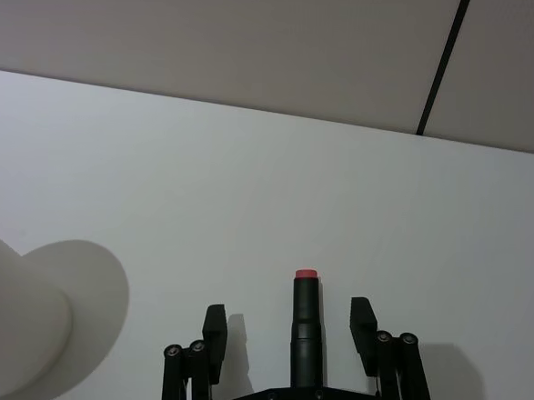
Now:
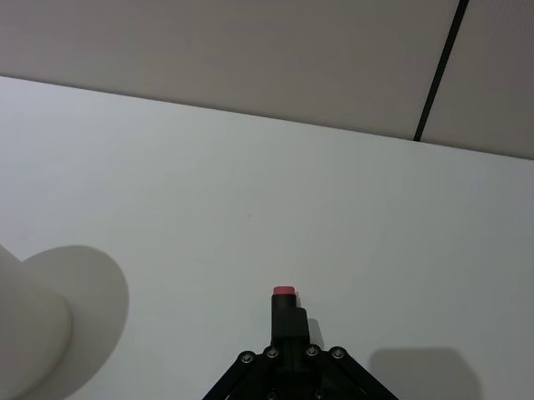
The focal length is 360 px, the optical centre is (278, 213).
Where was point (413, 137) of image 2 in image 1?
[415, 131]
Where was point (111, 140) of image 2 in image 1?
[112, 135]
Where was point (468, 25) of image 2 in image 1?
[472, 17]
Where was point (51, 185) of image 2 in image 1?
[52, 180]
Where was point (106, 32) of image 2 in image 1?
[108, 26]
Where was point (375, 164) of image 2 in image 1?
[377, 158]
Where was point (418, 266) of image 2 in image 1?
[421, 262]
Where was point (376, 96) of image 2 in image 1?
[378, 90]
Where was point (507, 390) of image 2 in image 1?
[510, 386]
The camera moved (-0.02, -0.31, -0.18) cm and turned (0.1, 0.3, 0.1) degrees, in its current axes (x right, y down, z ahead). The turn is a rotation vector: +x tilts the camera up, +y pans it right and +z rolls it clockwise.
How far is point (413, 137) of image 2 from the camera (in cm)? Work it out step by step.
Same point in image 1: (415, 131)
Lens distortion: small
With the camera's turn undone = (415, 131) rotated by (-0.1, -0.3, -0.1) degrees = (413, 132)
Shift in y = 132 − 137 = -5 px, too small to triangulate
Depth ≈ 26.4 cm
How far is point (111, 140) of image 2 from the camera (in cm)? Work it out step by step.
Same point in image 1: (112, 135)
Lens distortion: small
With the camera's turn undone = (112, 135) rotated by (-0.1, -0.3, -0.1) degrees = (110, 136)
Shift in y = 136 − 140 = -4 px, too small to triangulate
Depth ≈ 28.8 cm
